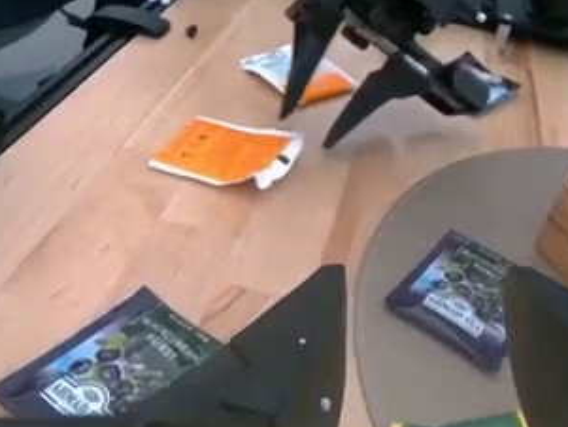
Input: is the spot at (148,380) closer than 20 in to the camera
Output: yep
Input: Which has more distance from the camera: the spot at (436,180) or the spot at (491,365)?
Output: the spot at (436,180)
Input: Which of the spot at (534,358) and the spot at (248,97) is the camera farther from?
Output: the spot at (248,97)
Input: As seen in the photo, which lies farther from the camera: the spot at (338,348) or the spot at (382,59)?
Output: the spot at (382,59)
Input: How far is the spot at (436,180) away from the spot at (534,358)?
Output: 12.4 in
Input: What is the distance between the spot at (491,365) and the spot at (248,97), measured point to point?
Output: 10.4 in
